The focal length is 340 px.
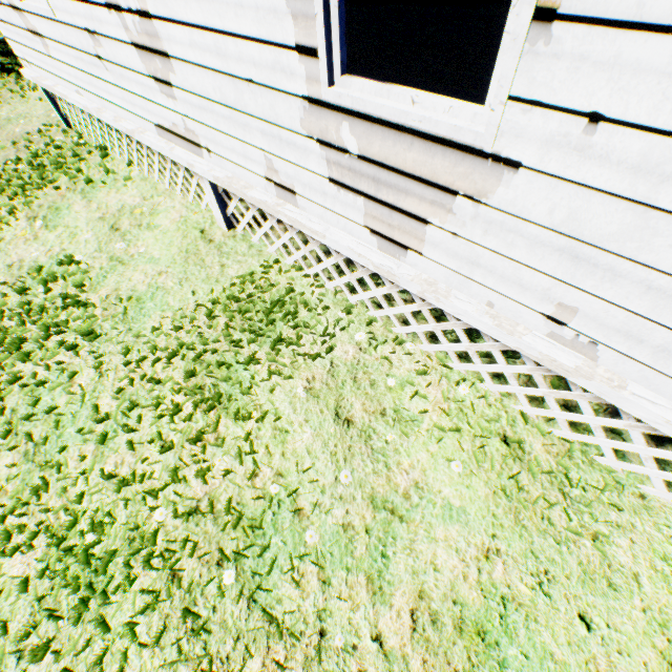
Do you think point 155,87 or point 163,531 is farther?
point 155,87

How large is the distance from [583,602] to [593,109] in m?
2.58

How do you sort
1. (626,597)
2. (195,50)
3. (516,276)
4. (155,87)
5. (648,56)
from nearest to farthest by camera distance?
(648,56) → (516,276) → (626,597) → (195,50) → (155,87)

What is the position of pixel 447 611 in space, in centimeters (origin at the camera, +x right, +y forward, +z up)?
(68, 204, -168)

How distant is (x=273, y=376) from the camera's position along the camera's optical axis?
2.94 metres

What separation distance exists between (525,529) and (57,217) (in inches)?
249

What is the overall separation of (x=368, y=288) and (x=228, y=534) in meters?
2.45

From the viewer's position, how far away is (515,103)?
133 cm

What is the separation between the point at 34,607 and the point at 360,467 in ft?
7.31

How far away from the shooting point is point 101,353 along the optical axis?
318 cm

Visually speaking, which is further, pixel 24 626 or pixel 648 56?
pixel 24 626

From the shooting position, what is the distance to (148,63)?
2.97 meters

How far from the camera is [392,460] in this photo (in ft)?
8.29

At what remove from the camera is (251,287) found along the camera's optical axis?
362 centimetres

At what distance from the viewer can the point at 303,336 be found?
319 centimetres

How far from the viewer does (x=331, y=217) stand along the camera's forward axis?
2.60 meters

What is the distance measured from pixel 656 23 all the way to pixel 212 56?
8.17ft

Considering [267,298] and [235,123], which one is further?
[267,298]

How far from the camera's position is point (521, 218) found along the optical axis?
161 centimetres

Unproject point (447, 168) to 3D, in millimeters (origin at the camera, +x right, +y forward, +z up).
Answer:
(565, 1698, 846)

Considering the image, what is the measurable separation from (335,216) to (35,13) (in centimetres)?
477

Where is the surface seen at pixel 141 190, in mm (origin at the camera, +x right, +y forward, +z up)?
(-2876, 4961, 2147)

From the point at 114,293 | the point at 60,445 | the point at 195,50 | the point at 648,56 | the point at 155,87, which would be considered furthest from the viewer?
the point at 114,293
